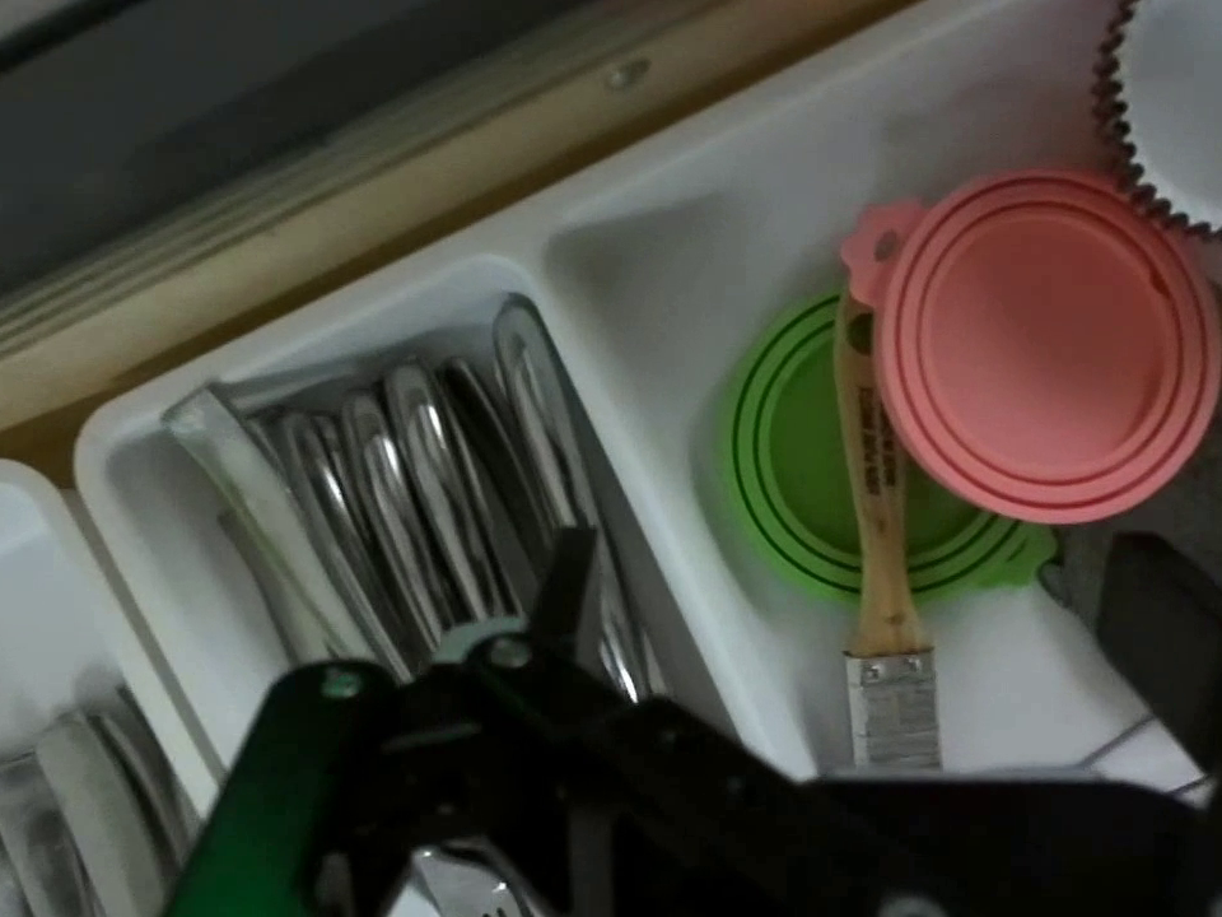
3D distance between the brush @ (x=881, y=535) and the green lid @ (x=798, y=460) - 1.2 inches.
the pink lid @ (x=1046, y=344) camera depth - 9.2 inches.
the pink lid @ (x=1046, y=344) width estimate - 3.4 inches.
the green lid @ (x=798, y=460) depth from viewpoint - 10.1 inches.
